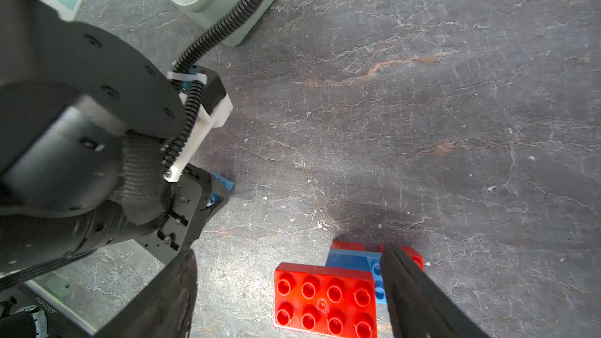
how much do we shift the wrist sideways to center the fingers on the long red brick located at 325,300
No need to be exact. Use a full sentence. The off-center distance of the long red brick located at 325,300 from the gripper centerline is 1 inch to the right.
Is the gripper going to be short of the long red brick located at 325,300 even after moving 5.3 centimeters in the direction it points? No
